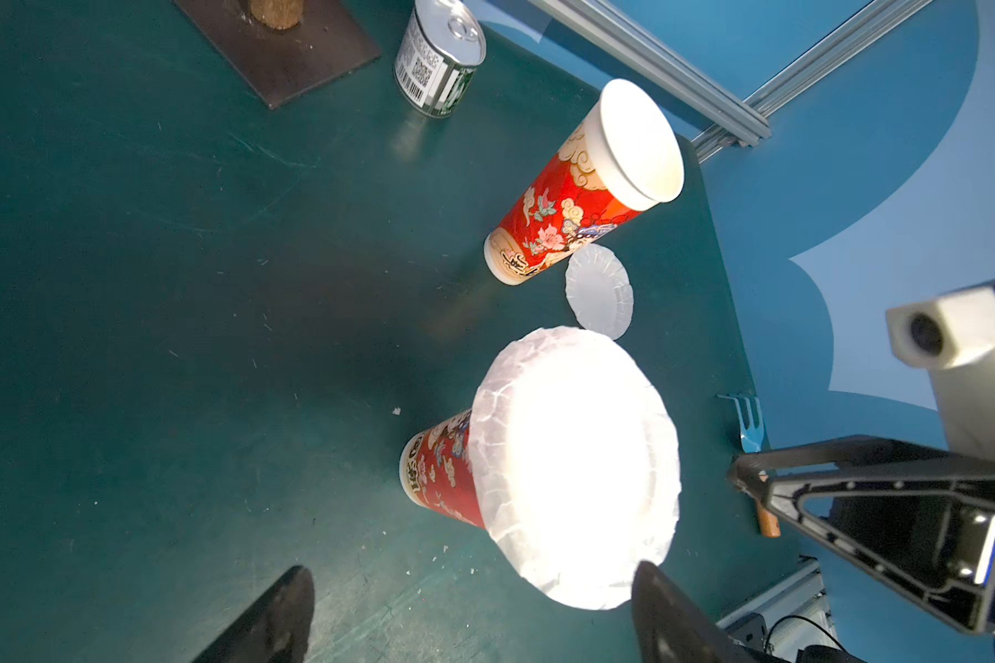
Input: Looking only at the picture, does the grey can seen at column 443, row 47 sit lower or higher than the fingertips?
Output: The grey can seen at column 443, row 47 is higher in the picture.
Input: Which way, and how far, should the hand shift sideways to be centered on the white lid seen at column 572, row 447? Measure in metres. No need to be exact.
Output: Best guess: 0.04 m to the right.
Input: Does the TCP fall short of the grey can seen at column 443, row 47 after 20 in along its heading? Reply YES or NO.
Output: NO
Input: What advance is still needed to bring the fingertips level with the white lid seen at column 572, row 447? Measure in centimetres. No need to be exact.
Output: 6 cm ahead.
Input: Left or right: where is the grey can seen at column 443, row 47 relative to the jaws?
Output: Should be left.
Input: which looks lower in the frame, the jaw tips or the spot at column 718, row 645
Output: In the frame, the spot at column 718, row 645 appears lower than the jaw tips.
